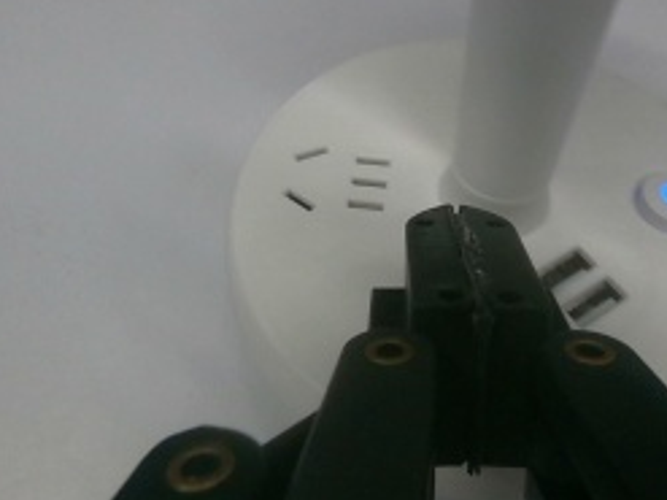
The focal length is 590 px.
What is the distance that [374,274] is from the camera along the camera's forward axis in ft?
0.386

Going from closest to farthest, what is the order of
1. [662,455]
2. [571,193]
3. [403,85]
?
[662,455], [571,193], [403,85]

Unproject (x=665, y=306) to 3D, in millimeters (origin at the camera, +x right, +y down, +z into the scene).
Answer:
(65, 11, 109)

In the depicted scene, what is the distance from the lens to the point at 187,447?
6.2 centimetres

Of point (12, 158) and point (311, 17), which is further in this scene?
point (311, 17)

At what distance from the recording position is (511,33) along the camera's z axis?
0.276 feet

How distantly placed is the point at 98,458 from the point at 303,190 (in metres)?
0.071

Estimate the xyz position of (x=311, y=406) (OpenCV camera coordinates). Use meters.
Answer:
(-0.004, 0.028, 0.109)

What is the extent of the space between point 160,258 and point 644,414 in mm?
127

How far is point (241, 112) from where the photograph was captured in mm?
189

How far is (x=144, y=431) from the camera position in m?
0.134

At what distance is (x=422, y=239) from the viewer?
9.3 cm

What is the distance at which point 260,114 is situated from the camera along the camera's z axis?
18.8cm

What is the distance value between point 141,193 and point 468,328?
0.123 m

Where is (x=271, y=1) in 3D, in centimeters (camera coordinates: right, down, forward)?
(-2.3, -9.5, 22.4)

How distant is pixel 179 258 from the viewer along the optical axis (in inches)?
6.24

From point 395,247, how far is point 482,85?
0.126 feet

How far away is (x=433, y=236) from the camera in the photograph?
9.3cm

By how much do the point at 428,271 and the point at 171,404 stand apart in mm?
79

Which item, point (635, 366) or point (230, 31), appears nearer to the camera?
point (635, 366)

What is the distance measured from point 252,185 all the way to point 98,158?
7.1cm

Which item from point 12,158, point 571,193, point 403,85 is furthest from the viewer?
point 12,158

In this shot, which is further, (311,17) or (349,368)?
(311,17)
